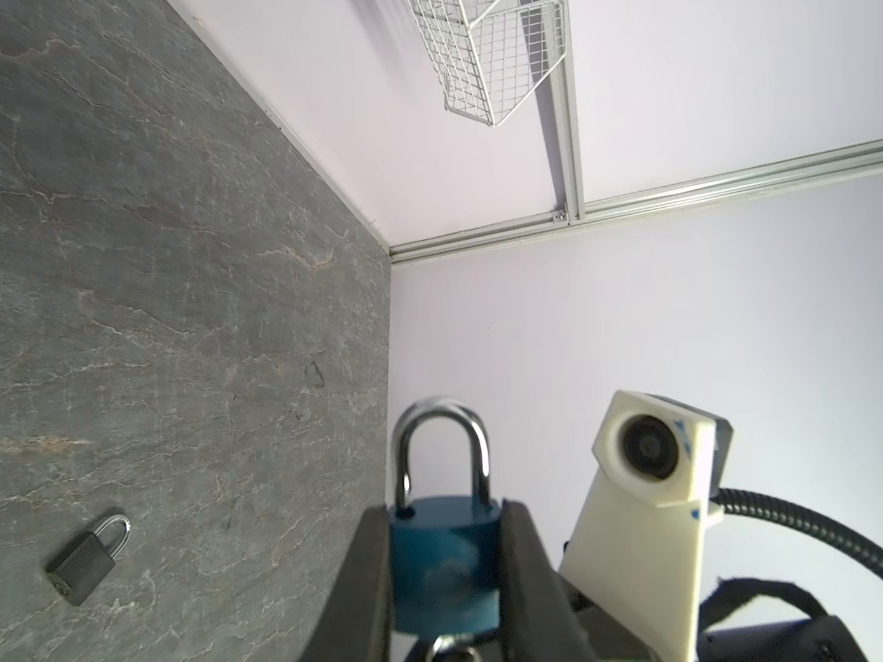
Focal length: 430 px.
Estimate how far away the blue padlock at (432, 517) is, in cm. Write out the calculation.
Real span ≈ 2.2 cm
Endpoints: (390, 519), (499, 515)
Apparent span = √((499 − 390)² + (519 − 515)²) = 109 px
Distance from the camera = focal length × real span / apparent span = 430 × 2.2 / 109 = 8.7 cm
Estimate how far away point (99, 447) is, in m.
0.320
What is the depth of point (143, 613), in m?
0.333
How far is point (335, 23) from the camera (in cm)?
51.6
